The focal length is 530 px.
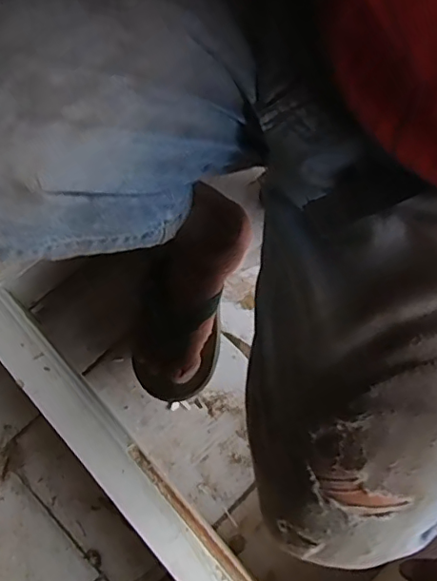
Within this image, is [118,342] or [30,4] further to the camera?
[118,342]

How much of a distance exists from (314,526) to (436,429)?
0.338 feet

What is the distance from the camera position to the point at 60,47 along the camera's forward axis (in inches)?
10.28

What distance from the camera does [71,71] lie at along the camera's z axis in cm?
26.4

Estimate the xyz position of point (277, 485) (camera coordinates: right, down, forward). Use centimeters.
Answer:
(4.1, 13.7, 36.9)

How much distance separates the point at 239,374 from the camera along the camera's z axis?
67.3 cm

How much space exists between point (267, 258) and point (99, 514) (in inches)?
15.16

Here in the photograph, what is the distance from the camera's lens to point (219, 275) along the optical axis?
63.6 cm

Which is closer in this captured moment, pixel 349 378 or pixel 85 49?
pixel 85 49

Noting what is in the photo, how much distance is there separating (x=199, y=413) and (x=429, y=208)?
0.393m

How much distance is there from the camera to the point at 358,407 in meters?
0.353

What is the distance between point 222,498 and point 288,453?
0.292m

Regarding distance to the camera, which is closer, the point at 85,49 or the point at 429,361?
the point at 85,49

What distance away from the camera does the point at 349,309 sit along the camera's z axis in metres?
0.371

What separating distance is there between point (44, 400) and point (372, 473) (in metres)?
0.322

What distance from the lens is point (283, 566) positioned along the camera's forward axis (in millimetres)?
596

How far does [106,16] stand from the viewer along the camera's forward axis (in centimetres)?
27.4

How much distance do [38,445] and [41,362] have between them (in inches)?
6.05

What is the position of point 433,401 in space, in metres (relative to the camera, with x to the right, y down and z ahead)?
(0.137, 0.072, 0.345)

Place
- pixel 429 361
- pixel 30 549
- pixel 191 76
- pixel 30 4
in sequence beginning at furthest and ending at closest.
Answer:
pixel 30 549, pixel 429 361, pixel 191 76, pixel 30 4

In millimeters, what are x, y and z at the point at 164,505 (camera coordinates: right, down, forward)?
(-52, 206, 498)

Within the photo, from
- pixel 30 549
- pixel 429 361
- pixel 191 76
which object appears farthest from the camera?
pixel 30 549

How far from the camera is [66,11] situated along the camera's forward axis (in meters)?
0.266
